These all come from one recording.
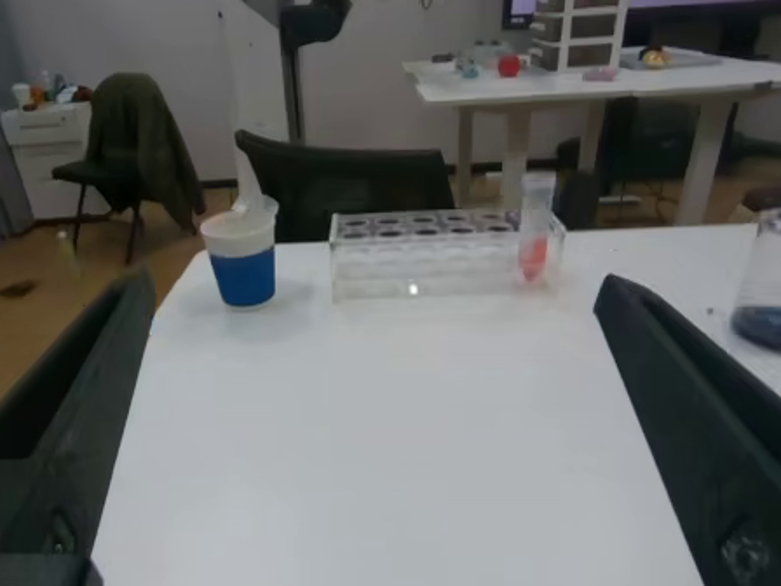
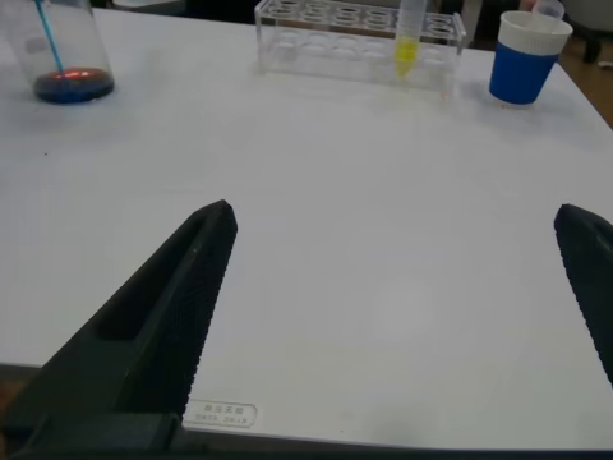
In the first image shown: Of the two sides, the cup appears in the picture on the left.
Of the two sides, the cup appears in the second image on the right.
